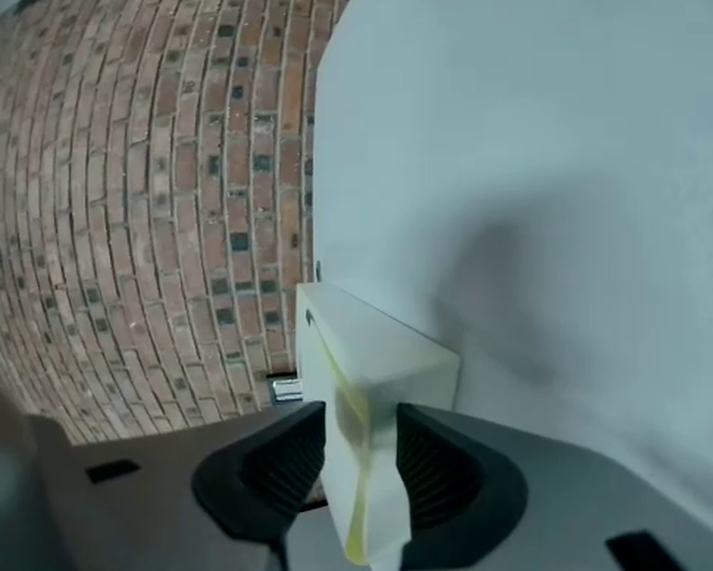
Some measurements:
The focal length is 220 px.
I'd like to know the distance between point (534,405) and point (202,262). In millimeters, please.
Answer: About 598 mm
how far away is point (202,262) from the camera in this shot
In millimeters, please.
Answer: About 464 mm
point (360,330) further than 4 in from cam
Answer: Yes
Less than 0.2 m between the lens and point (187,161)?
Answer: No
